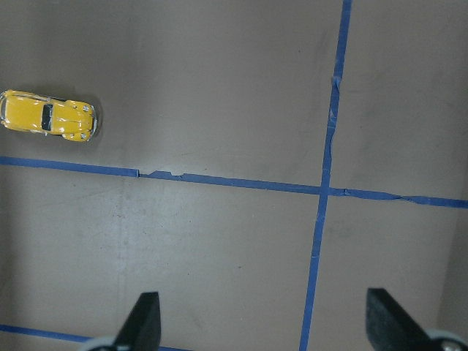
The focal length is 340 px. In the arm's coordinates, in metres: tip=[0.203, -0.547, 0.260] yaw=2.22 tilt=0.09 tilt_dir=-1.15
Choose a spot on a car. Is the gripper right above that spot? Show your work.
Car: pixel (31, 112)
Where the gripper would land: (264, 206)
Error right in the picture ≈ -0.252 m
Error up in the picture ≈ 0.116 m
Picture right, in the arm's axes = (cos(yaw), sin(yaw)) = (cos(2.22), sin(2.22)) = (-0.605, 0.797)
Picture up, in the arm's axes = (-sin(yaw), cos(yaw)) = (-0.797, -0.605)
Move = error right * picture right + error up * picture up = -0.252 * (-0.605, 0.797) + 0.116 * (-0.797, -0.605) = (0.060, -0.271) m
Goal = tip + move = (0.203, -0.547) + (0.060, -0.271) = (0.263, -0.818) m
Distance to move = sqrt(0.060^2 + (-0.271)^2) = 0.278 m
Lined up (within 0.02 m)? 0.278 >= 0.02, so no
